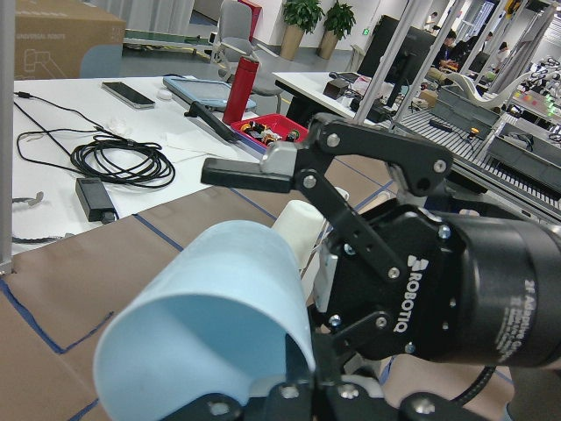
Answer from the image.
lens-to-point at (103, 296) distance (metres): 0.538
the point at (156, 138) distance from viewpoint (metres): 1.118
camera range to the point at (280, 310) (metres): 0.138
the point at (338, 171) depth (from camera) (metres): 1.186
